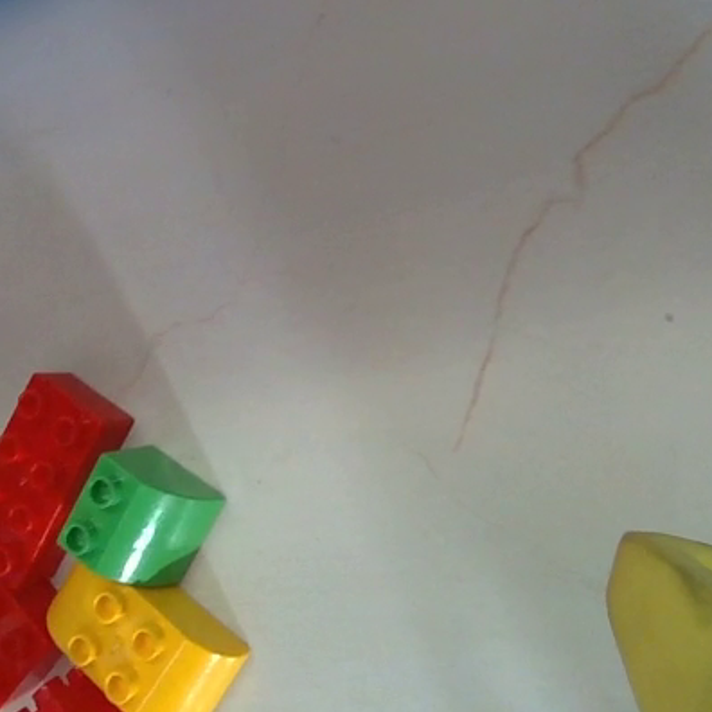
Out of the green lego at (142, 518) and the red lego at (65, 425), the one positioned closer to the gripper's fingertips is the green lego.
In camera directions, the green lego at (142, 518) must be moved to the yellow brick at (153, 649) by 0.003 m right, 0.039 m down and 0.000 m back.
